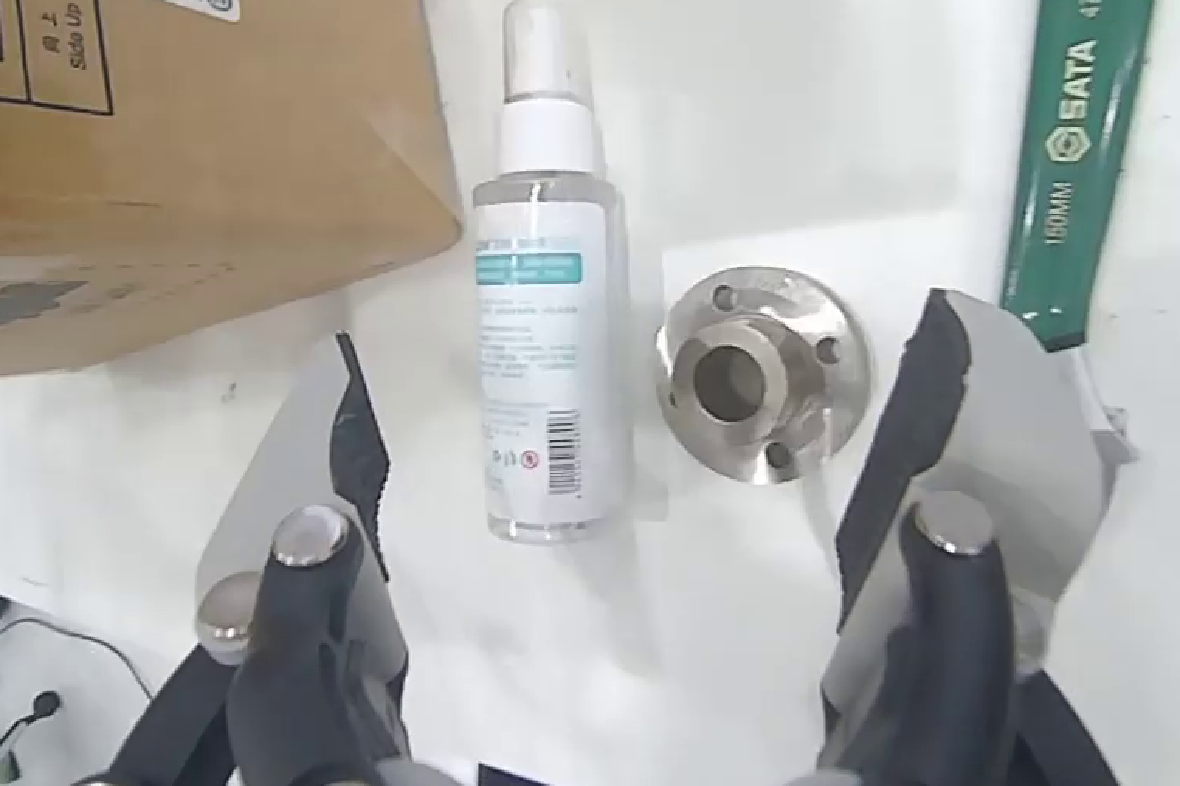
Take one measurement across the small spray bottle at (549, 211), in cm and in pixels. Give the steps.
True size ~ 14.6 cm
Opposite edges: (543, 4), (559, 537)
Size in pixels = sqrt((559 - 543)**2 + (537 - 4)**2) = 533 px
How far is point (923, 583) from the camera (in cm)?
7.7
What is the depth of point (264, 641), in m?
0.076
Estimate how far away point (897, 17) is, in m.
0.169
